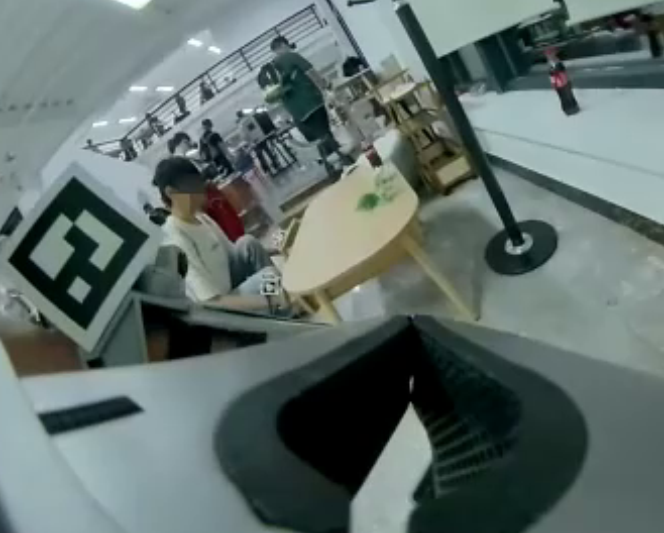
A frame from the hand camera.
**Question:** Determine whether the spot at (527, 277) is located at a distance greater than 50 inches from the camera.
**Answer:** No

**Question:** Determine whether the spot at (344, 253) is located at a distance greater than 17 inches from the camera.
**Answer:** Yes

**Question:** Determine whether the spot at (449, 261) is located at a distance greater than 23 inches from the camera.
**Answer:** Yes

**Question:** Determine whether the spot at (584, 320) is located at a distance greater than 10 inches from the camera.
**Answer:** Yes

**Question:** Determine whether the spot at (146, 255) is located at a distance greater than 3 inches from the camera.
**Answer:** Yes

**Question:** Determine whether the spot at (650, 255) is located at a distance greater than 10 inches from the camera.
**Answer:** Yes

